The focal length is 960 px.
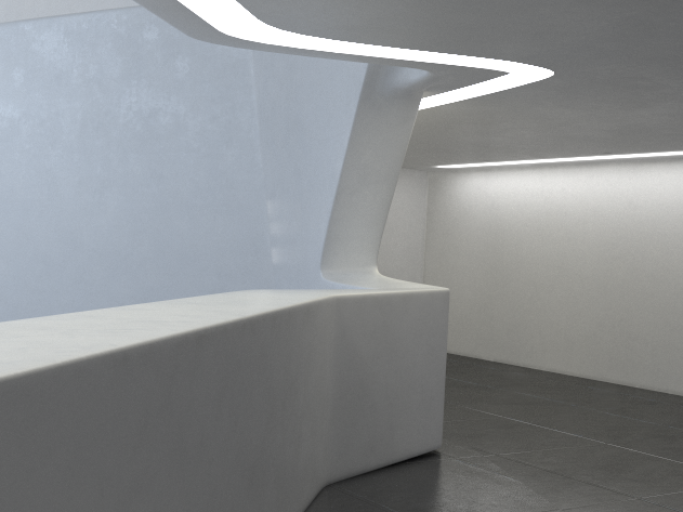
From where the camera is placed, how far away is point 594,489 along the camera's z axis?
886cm

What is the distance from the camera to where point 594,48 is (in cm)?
803

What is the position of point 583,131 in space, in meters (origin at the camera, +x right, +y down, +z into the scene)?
(3.34, -1.71, 13.20)

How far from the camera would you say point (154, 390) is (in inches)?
160

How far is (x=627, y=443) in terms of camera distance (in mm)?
11216

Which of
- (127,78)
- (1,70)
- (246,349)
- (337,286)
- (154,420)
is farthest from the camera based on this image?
(1,70)

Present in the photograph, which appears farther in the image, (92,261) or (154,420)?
(92,261)

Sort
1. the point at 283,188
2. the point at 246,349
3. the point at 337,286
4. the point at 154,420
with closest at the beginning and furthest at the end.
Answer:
the point at 154,420
the point at 246,349
the point at 337,286
the point at 283,188

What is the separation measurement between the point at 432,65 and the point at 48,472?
655cm

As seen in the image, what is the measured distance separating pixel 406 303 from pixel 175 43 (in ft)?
24.5

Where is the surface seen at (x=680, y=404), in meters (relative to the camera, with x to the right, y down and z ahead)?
(5.12, 2.24, 14.57)

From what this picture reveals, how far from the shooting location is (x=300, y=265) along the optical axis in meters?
12.8

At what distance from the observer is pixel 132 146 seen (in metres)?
15.4

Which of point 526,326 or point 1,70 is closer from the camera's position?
point 1,70

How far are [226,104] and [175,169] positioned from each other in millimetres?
1354

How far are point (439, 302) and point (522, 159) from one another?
26.5ft

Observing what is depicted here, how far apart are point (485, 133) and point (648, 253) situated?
4.09m

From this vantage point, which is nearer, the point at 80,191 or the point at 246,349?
the point at 246,349

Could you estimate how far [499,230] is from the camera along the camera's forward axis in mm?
19034

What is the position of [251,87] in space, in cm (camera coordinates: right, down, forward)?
(-134, -251, 1424)

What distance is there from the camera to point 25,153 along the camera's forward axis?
16.6m

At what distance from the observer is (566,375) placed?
17.4 m

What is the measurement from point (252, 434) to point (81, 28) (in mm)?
11954
